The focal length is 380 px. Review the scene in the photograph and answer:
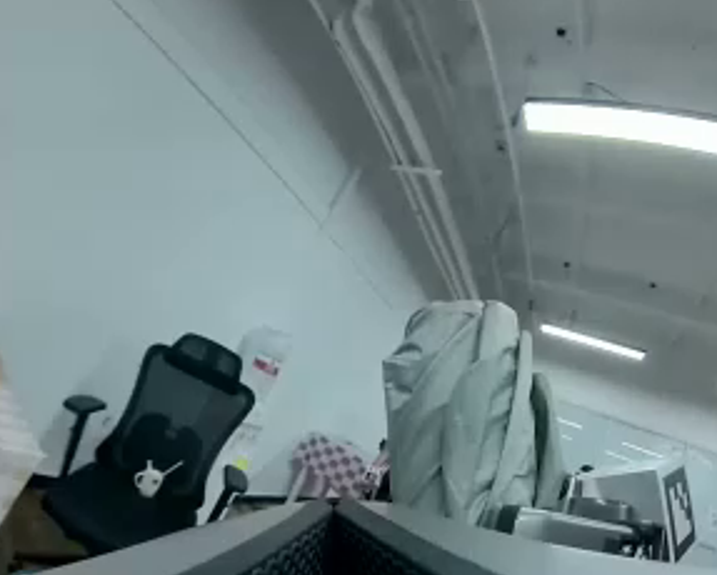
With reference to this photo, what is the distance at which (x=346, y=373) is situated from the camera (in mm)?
3201

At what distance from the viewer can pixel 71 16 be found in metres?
1.116

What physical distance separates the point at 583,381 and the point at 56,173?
564.4 cm

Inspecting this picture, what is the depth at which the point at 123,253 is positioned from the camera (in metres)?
1.555

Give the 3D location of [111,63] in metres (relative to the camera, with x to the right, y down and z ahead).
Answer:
(-1.037, -0.981, 1.308)

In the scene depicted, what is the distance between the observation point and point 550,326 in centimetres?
389.1

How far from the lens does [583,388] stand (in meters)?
4.530

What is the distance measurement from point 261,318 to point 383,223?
1.389 meters

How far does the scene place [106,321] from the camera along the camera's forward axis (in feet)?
5.045

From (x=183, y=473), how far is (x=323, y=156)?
202.8cm

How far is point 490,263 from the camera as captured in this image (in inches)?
162.22

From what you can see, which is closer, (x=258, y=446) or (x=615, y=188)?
(x=258, y=446)

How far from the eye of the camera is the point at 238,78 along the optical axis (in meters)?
1.823

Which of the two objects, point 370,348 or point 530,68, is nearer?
point 530,68

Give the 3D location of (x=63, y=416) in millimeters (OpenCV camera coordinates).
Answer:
(-1379, 592, 1413)

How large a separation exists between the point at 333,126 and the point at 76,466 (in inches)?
99.76

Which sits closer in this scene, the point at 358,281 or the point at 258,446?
the point at 258,446
